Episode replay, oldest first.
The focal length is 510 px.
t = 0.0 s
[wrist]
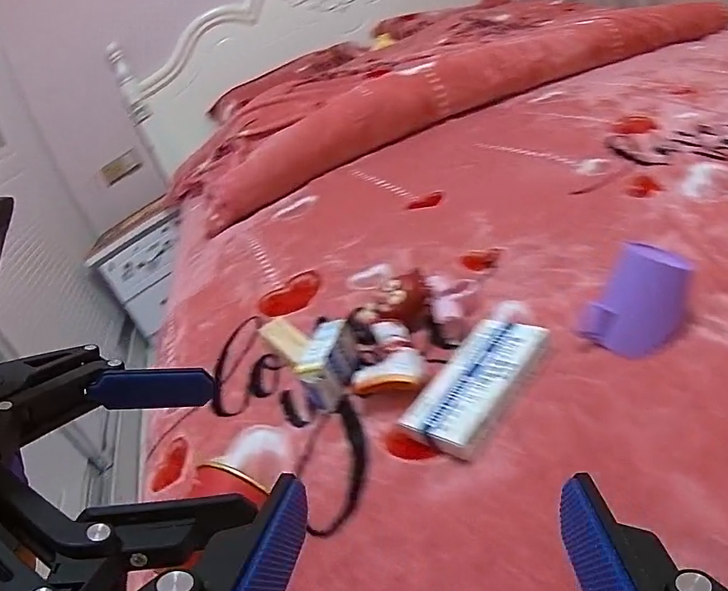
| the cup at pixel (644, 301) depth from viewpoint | 31.1 cm. |
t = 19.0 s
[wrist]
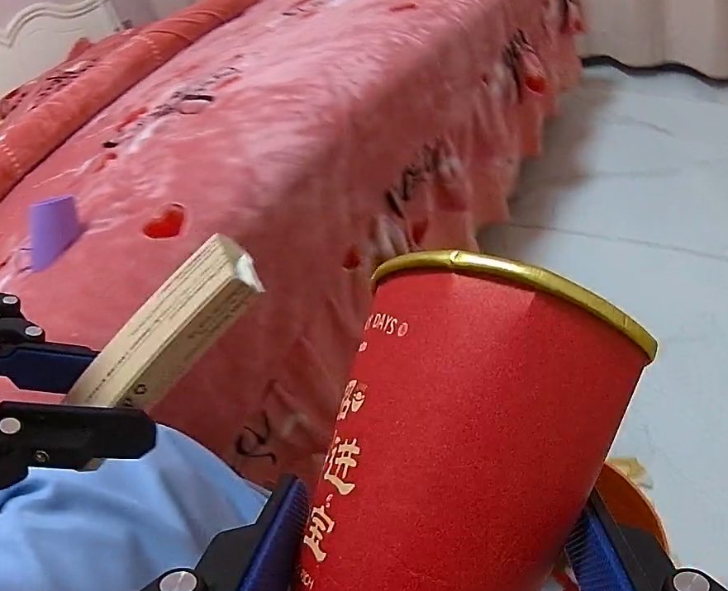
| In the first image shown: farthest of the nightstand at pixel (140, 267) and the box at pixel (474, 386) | The nightstand. |
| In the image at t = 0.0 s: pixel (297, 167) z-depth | 98.6 cm. |
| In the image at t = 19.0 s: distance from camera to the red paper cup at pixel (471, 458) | 8.3 cm. |
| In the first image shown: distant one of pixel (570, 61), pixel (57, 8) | Pixel (57, 8). |
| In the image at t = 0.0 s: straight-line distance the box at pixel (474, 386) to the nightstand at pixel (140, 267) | 173.3 cm. |
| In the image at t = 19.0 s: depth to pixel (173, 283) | 16.1 cm. |
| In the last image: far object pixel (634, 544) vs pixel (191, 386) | Pixel (191, 386). |
